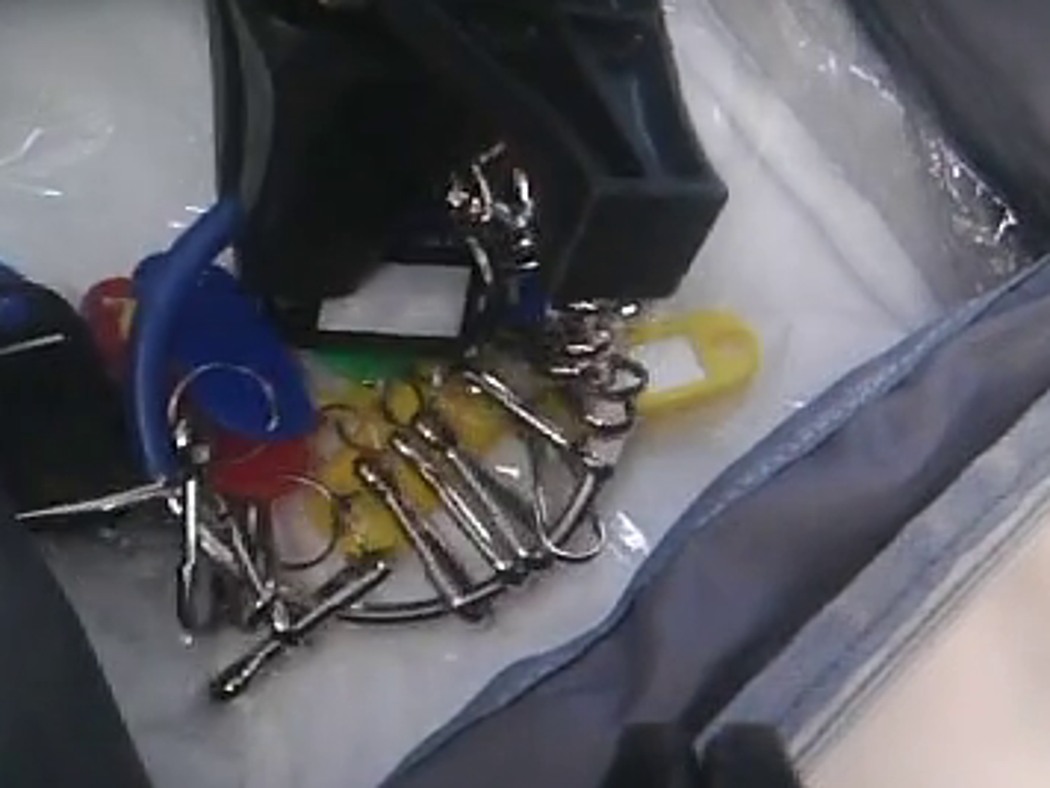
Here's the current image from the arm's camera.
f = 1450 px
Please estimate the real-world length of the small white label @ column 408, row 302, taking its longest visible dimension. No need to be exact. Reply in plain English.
Looks like 2cm.
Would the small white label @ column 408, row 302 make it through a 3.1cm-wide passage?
Yes
